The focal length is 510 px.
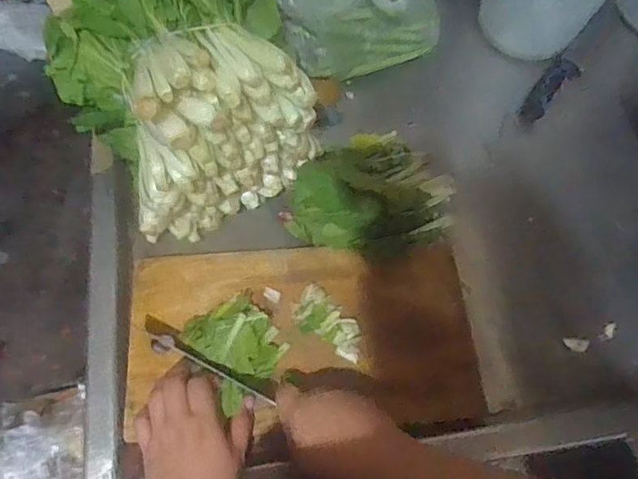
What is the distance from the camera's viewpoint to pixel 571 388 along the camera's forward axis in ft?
1.832

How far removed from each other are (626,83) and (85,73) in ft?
2.198

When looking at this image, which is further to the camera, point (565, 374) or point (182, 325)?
point (565, 374)

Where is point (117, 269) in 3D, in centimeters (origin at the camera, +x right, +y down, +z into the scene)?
(-21.0, 3.1, 53.0)

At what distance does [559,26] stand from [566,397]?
0.473 meters

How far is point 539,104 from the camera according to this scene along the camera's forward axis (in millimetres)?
700

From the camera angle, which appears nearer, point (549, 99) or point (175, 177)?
point (175, 177)

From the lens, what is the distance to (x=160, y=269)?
521mm

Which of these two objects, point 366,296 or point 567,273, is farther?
point 567,273

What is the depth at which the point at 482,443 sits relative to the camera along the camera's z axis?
1.835 ft

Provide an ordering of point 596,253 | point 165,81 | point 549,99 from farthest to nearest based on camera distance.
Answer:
1. point 549,99
2. point 596,253
3. point 165,81

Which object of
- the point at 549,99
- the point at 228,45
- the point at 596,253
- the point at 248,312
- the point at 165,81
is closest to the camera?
the point at 165,81

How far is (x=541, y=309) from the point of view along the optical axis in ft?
1.902

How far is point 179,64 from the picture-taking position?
0.396m

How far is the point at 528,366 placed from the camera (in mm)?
575

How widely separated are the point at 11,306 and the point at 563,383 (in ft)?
4.092

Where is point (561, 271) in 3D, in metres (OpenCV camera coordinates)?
(0.282, 0.036, 0.612)

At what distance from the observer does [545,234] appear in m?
0.633

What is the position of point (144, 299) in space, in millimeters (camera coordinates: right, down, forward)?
(-172, 59, 506)

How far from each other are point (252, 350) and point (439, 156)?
387 mm

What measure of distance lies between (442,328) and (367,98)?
411mm

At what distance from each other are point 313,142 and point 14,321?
1.074 m

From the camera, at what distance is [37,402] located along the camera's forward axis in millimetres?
870
